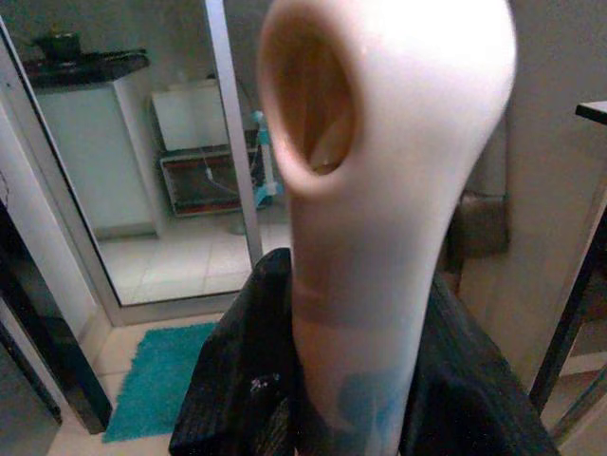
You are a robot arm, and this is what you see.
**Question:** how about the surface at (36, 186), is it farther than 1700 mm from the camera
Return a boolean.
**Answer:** false

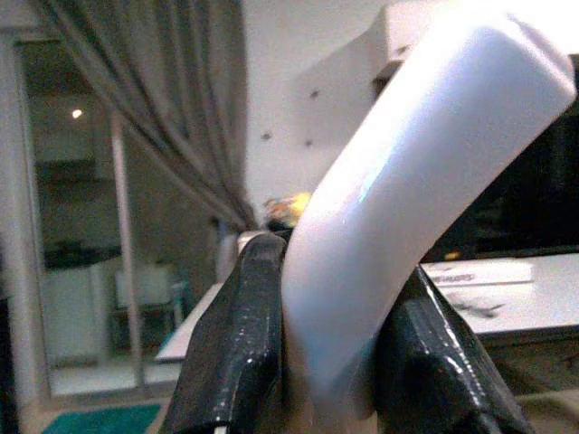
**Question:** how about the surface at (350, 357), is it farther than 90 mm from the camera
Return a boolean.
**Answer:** false

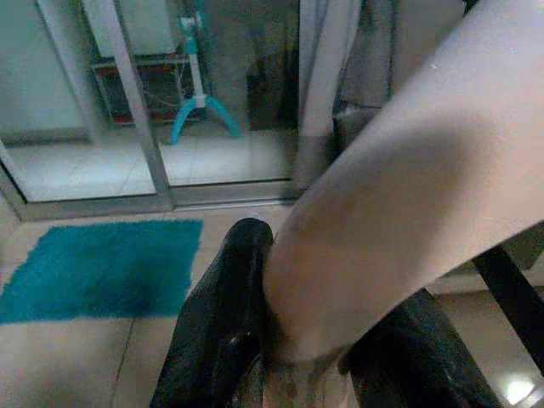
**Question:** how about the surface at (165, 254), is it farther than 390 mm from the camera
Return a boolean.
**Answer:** true

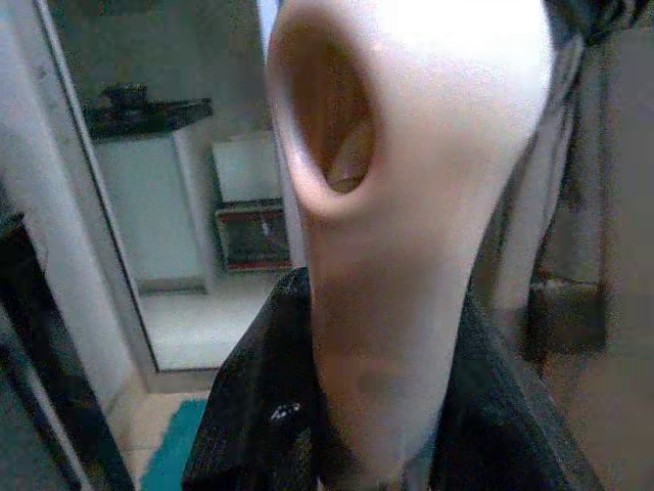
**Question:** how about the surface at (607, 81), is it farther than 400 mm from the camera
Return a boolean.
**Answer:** true

